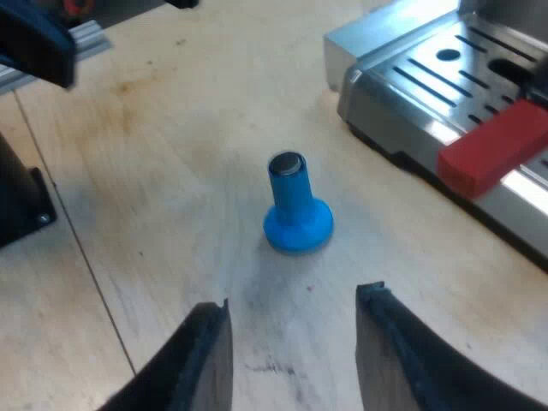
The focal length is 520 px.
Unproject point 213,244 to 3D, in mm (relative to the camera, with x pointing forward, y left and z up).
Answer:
(391, 51, -22)

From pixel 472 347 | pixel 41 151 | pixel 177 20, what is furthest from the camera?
pixel 177 20

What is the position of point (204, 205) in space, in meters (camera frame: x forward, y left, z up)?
(0.419, 0.062, 0.008)

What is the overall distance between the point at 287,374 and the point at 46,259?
0.706 feet

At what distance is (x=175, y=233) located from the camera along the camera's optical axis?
0.40 m

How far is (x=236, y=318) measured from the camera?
345 mm

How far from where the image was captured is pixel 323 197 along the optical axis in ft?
1.33

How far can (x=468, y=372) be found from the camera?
90 mm

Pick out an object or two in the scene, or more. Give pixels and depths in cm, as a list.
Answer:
- counter [170,172]: 45.1 cm
- untouched tamper [295,210]: 35.3 cm

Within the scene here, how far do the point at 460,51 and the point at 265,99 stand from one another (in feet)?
0.59

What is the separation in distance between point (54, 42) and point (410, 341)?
0.17m

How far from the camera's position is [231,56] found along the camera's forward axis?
1.840 feet

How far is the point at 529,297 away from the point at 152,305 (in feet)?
0.80

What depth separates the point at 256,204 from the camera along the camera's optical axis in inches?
16.19

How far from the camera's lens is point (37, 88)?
0.57 metres

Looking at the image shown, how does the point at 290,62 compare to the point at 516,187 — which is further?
the point at 290,62

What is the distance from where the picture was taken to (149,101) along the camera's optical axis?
0.53 meters

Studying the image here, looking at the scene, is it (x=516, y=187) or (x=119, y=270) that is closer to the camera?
(x=516, y=187)
